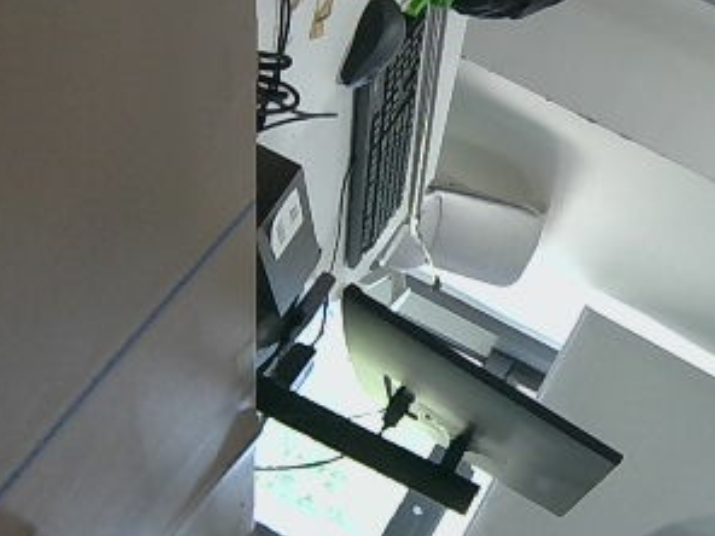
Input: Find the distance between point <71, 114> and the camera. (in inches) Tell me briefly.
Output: Point <71, 114> is at a depth of 22.5 in.
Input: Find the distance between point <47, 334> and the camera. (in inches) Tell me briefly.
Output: Point <47, 334> is at a depth of 26.3 in.
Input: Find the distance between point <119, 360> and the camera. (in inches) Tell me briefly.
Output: Point <119, 360> is at a depth of 30.7 in.
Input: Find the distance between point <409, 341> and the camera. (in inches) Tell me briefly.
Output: Point <409, 341> is at a depth of 43.7 in.
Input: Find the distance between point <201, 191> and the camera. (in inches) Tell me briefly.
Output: Point <201, 191> is at a depth of 30.0 in.
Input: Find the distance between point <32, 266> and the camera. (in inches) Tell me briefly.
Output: Point <32, 266> is at a depth of 24.1 in.
